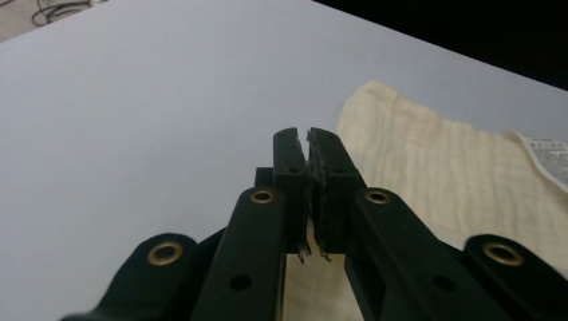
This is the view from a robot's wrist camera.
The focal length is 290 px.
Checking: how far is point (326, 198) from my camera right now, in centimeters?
Roughly 8.4 centimeters from the viewpoint.
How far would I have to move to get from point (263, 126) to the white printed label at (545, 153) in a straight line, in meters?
They're about 0.184 meters apart.
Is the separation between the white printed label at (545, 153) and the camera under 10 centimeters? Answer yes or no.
No.
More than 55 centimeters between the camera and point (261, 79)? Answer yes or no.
No.
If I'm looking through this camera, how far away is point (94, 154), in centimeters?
18.4 centimeters, roughly.
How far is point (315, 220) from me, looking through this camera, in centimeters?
I'd say 9.3 centimeters.
